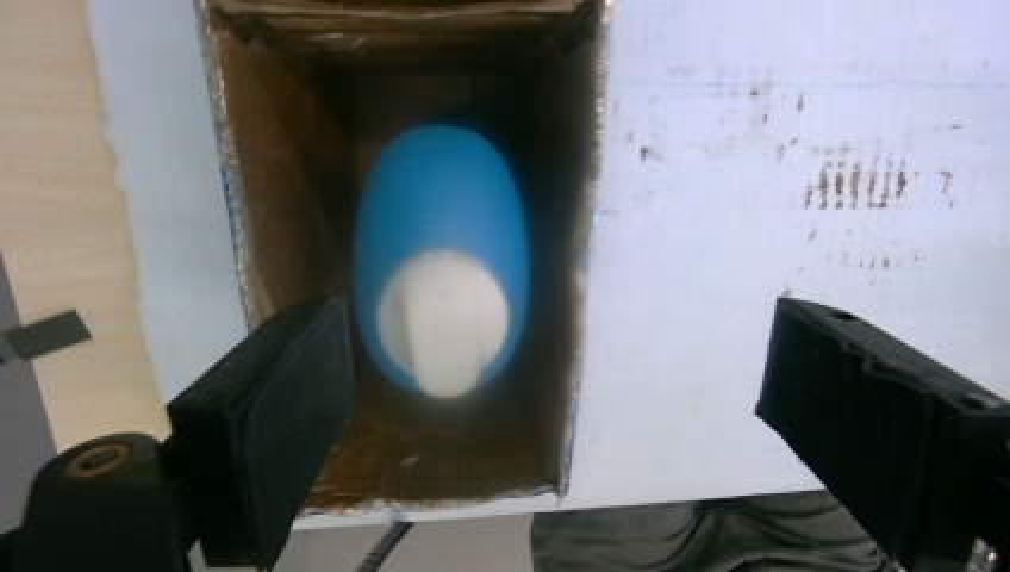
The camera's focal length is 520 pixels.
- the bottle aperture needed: 52 millimetres
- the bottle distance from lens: 139 millimetres
